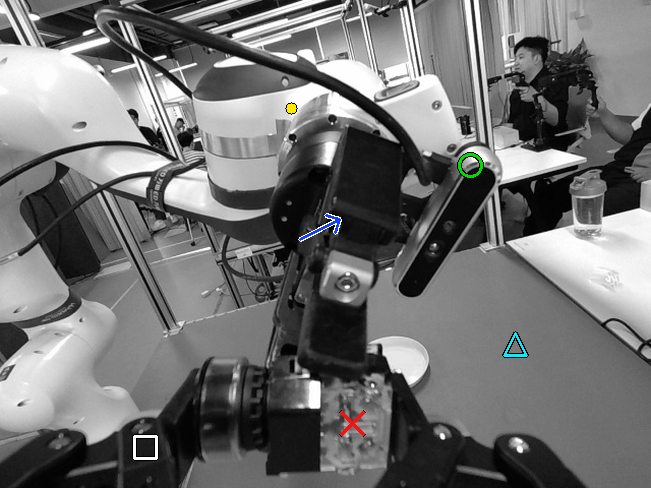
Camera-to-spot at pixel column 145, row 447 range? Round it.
4in

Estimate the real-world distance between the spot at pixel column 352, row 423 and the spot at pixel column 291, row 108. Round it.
9in

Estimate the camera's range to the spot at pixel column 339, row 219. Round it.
6in

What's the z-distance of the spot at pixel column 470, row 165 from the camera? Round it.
8in

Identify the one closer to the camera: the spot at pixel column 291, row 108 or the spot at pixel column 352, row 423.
the spot at pixel column 352, row 423

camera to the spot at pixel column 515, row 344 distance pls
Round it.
35in

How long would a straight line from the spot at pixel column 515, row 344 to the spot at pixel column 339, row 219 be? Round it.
34in

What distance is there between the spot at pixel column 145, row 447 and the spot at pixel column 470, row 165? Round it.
7in

